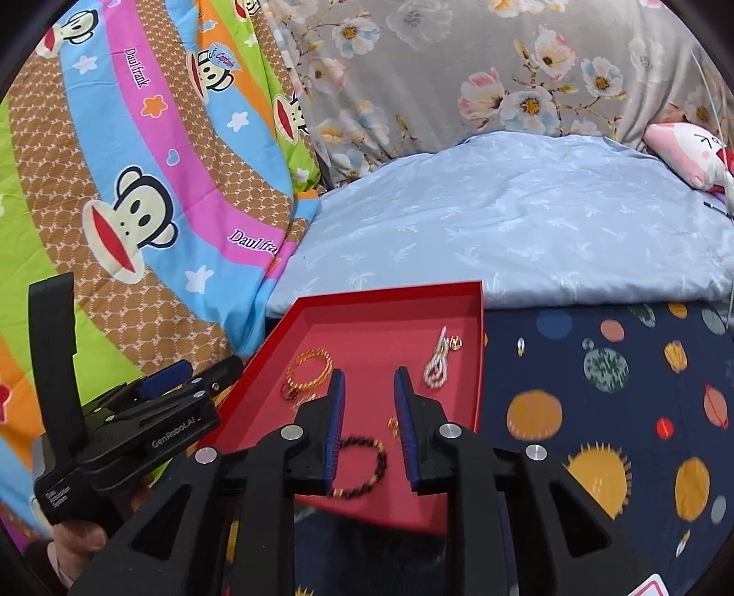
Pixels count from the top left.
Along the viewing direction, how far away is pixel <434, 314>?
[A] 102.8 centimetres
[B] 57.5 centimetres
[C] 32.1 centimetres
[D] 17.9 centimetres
[C]
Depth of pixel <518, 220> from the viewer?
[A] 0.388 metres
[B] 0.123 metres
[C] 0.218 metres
[A]
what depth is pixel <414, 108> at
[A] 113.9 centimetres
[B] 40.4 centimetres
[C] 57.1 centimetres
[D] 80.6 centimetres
[D]
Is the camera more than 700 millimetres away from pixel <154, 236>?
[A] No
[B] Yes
[A]
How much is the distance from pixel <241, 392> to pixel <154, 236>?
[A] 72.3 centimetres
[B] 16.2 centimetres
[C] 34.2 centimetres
[C]
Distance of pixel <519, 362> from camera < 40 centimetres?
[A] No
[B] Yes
[B]
